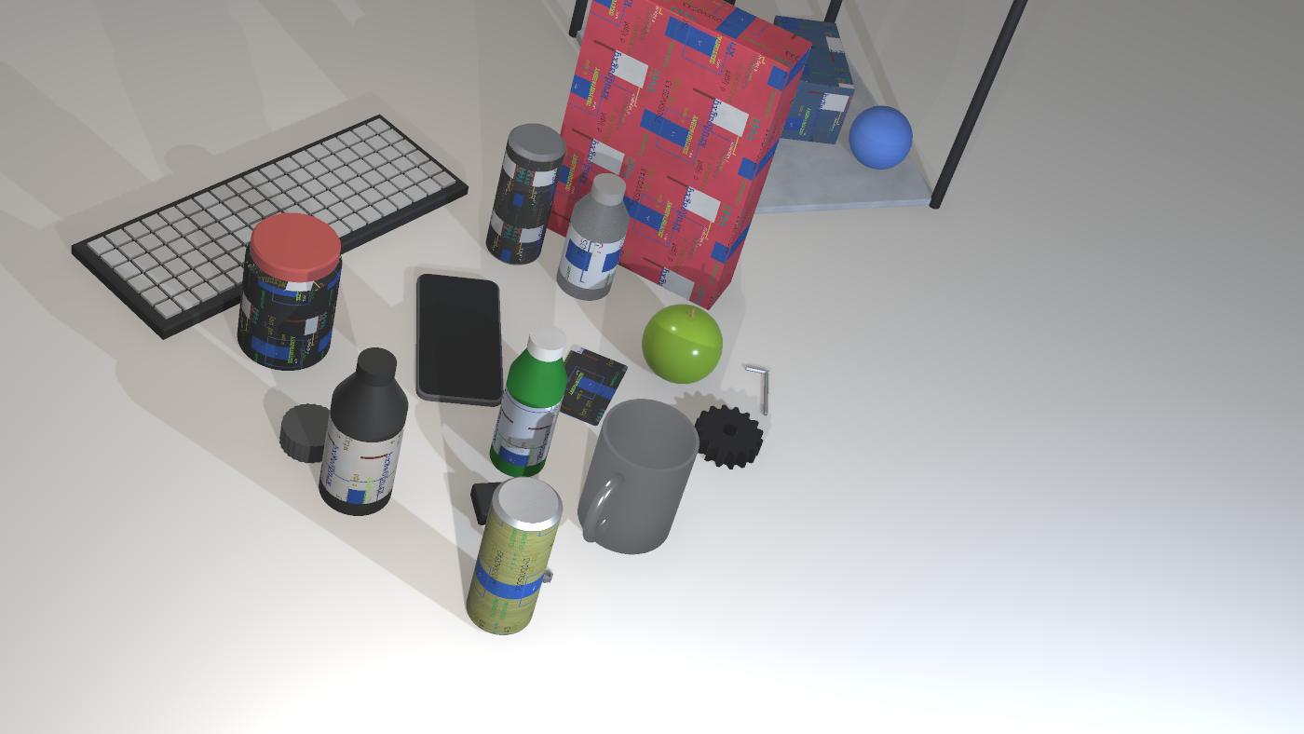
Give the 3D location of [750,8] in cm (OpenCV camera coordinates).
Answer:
(11.4, -41.4, 219.5)

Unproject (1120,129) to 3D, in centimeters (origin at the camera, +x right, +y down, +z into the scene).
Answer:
(53.9, -27.3, 218.8)

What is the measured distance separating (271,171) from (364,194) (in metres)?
0.09

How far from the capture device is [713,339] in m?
1.69

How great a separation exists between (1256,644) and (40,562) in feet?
3.33

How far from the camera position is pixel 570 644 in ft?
4.88

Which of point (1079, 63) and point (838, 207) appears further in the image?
point (1079, 63)

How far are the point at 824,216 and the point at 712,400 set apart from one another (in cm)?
32.0

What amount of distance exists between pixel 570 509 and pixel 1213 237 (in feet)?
2.88

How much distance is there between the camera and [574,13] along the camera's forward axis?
2056 mm

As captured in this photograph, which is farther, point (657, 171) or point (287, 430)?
point (657, 171)

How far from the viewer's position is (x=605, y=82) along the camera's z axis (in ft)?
5.59

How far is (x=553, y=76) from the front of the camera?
79.33 inches

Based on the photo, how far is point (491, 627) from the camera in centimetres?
146.7

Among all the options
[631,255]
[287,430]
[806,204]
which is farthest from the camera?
[806,204]

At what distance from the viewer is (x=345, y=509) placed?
1.52 meters

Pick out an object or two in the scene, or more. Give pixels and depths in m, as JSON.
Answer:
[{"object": "jar", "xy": [289, 292], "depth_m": 1.555}, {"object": "keyboard", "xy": [215, 223], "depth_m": 1.713}]

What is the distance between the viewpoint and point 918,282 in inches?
75.03
